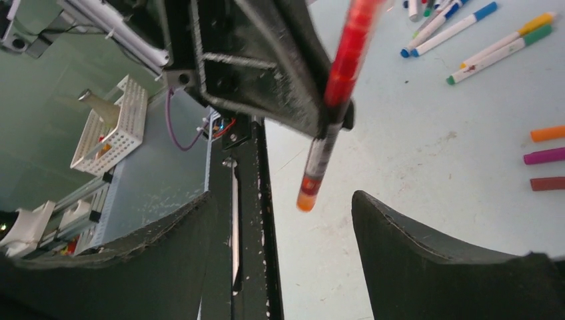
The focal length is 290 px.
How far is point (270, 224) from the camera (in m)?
0.453
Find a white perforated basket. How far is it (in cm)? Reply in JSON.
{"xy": [124, 138], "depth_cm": 79.4}
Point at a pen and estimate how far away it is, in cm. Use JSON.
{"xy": [348, 75], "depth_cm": 9.8}
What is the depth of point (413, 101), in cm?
40.6
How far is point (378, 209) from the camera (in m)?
0.110
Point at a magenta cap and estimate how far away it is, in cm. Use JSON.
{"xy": [534, 160], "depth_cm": 28.6}
